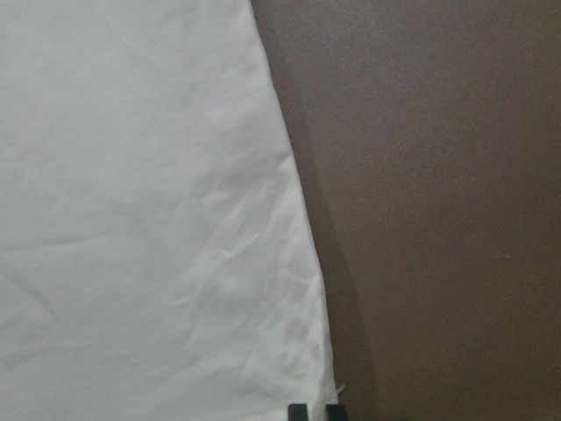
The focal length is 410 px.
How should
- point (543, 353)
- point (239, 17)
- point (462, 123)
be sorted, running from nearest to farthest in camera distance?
point (543, 353)
point (462, 123)
point (239, 17)

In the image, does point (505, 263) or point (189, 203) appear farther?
point (189, 203)

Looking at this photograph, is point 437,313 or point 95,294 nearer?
point 437,313

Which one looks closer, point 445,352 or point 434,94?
point 445,352

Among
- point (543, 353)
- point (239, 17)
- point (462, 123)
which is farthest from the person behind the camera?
point (239, 17)

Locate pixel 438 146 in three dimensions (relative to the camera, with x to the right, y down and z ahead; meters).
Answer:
(0.069, -0.028, 0.179)

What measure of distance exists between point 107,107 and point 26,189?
0.194 ft

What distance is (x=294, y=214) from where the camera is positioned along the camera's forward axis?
0.18 meters

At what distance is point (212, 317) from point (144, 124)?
102mm

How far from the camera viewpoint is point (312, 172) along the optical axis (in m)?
0.19

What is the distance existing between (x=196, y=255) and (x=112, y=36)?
0.13 m

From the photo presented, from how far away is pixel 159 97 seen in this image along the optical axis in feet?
0.68

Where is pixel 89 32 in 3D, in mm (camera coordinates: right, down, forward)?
(-105, -97, 222)

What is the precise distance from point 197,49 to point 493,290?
0.18 meters

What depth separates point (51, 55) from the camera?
0.22 meters

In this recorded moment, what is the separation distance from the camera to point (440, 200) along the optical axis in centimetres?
17.4

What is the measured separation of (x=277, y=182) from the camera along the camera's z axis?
7.26 inches

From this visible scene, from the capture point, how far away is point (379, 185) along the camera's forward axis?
17.9cm

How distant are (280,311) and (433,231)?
0.240 feet

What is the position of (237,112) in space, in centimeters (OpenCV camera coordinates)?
(-2.1, -4.6, 19.5)

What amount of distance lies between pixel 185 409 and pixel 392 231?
0.12m

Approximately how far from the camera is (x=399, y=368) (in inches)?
6.38

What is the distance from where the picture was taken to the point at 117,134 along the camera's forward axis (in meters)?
0.20
